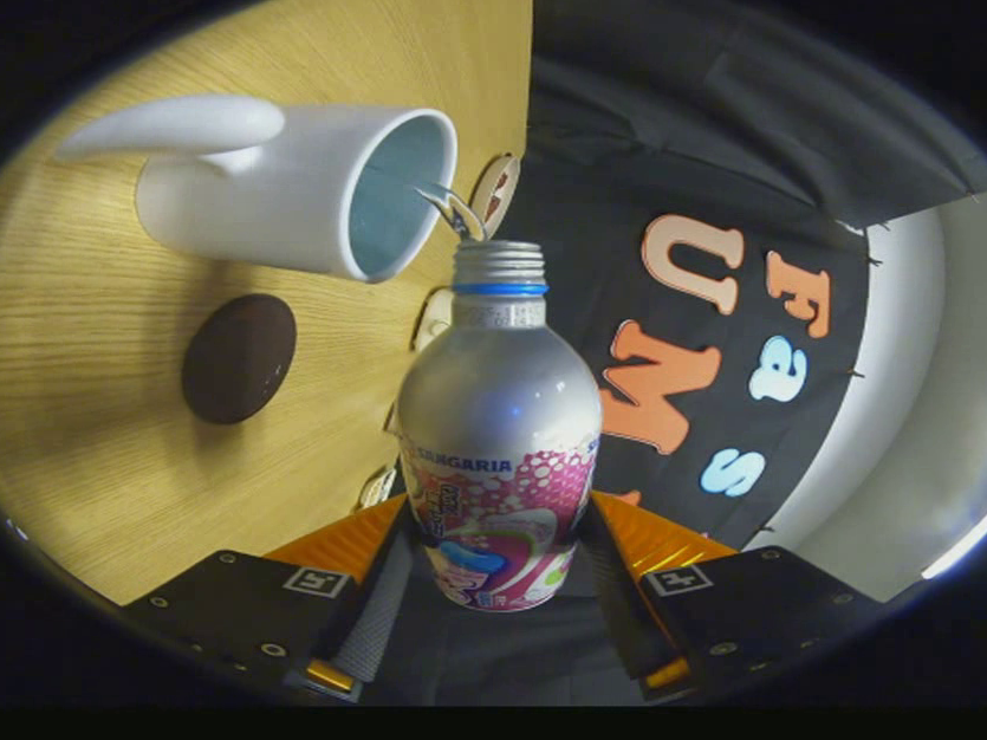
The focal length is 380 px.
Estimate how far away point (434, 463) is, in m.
0.10
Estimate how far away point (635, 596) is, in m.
0.07
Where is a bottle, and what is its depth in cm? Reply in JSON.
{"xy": [497, 406], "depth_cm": 9.5}
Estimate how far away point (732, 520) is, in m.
0.80
